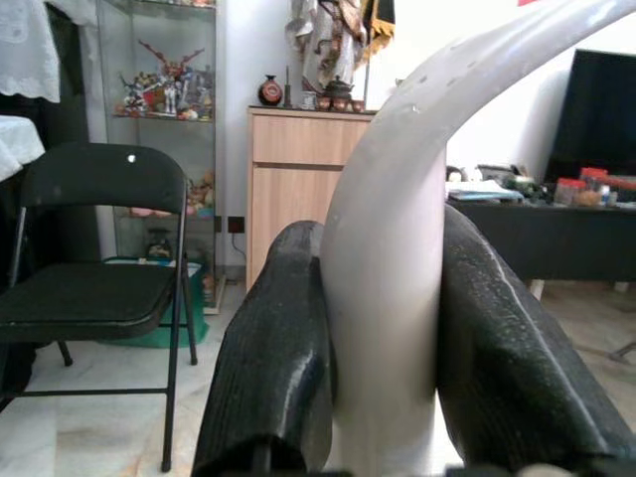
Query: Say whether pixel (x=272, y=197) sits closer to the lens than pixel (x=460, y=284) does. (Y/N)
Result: N.
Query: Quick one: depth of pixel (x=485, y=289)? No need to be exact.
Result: The estimated depth of pixel (x=485, y=289) from the camera is 6 cm.
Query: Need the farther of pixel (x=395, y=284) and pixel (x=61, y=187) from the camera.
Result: Depth comparison of pixel (x=395, y=284) and pixel (x=61, y=187): the farther is pixel (x=61, y=187).
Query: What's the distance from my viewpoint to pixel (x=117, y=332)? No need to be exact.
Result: The depth of pixel (x=117, y=332) is 86 cm.
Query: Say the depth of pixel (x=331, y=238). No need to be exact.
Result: Pixel (x=331, y=238) has a depth from the camera of 7 cm.
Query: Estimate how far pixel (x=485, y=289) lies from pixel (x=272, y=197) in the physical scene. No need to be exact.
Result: Pixel (x=272, y=197) and pixel (x=485, y=289) sit about 126 cm from each other.
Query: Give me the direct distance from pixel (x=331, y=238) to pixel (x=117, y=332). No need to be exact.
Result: Straight-line distance, pixel (x=331, y=238) to pixel (x=117, y=332): 93 cm.
